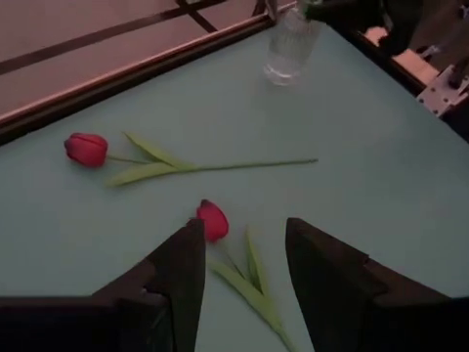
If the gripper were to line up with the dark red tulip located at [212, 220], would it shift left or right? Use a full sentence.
Compared with the jaws, the dark red tulip located at [212, 220] is off to the left.
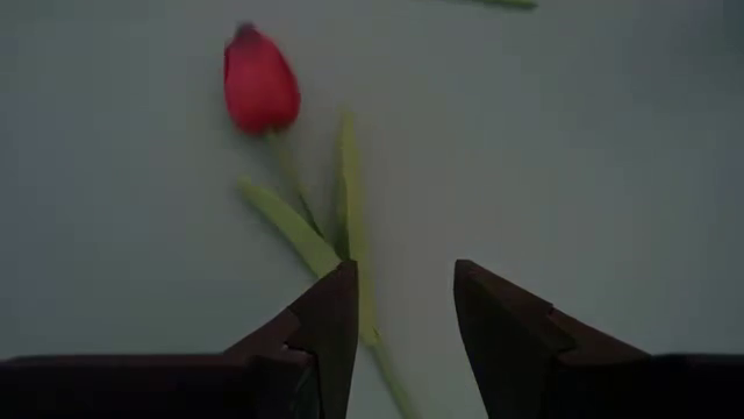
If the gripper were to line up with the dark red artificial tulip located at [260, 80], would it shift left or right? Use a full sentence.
Compared with the jaws, the dark red artificial tulip located at [260, 80] is off to the left.
